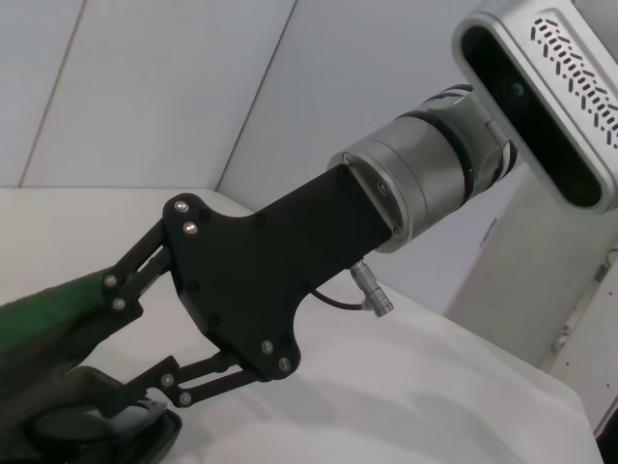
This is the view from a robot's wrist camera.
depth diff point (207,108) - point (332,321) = 16.9 cm.
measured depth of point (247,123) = 88.1 cm.
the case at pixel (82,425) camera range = 25.9 cm.
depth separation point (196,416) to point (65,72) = 17.1 cm.
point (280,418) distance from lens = 38.9 cm.
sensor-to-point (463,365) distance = 65.8 cm.
